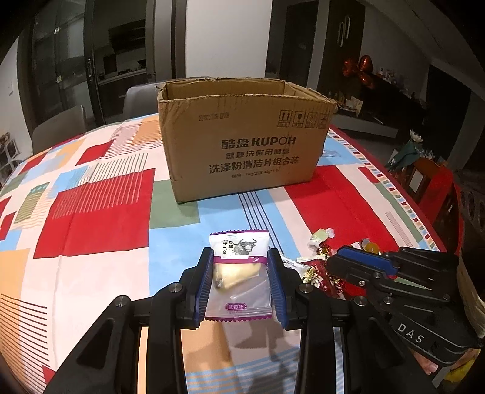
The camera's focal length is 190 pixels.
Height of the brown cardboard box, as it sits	0.149 m
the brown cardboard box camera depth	0.200 m
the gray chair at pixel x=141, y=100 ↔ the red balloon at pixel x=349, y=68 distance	2.583 m
